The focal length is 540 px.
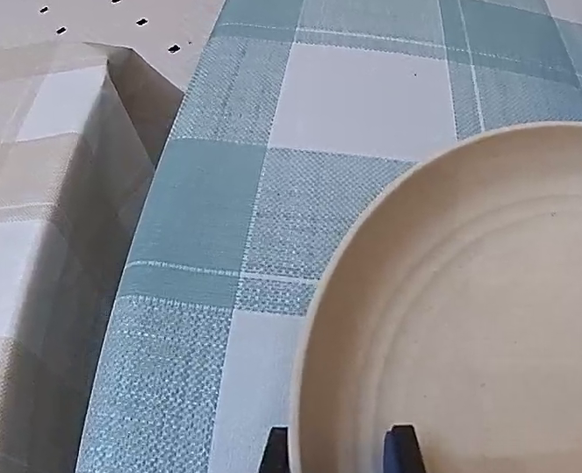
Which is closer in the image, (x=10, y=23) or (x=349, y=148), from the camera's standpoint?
(x=349, y=148)

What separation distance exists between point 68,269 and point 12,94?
0.684ft

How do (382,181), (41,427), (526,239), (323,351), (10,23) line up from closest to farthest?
(323,351)
(526,239)
(382,181)
(41,427)
(10,23)

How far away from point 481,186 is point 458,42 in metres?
0.177

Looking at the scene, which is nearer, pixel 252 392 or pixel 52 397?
pixel 252 392

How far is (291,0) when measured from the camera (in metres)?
0.350

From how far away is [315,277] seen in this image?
21.6cm

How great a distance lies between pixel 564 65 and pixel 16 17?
1637mm

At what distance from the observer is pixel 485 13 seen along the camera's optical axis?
35.0 centimetres

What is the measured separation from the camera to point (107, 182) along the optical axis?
474mm

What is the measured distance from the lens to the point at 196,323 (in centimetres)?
20.5

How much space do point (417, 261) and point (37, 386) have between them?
11.40 inches

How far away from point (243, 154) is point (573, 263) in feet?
0.516

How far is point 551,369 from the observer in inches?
6.61

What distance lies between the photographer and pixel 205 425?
0.181 meters

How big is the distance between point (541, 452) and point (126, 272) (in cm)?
17.6

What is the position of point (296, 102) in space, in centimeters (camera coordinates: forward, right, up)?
(28.2, 0.2, 7.2)

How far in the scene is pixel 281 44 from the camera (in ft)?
1.036

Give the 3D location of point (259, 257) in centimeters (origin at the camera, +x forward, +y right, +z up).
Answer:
(22.3, -1.3, -0.9)

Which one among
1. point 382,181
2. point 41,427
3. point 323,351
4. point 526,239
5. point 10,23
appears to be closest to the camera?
point 323,351

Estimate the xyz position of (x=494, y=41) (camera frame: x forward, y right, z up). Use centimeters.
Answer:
(32.7, 13.2, 13.4)

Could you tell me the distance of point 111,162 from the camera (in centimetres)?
47.9

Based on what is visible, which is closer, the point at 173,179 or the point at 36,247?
the point at 173,179
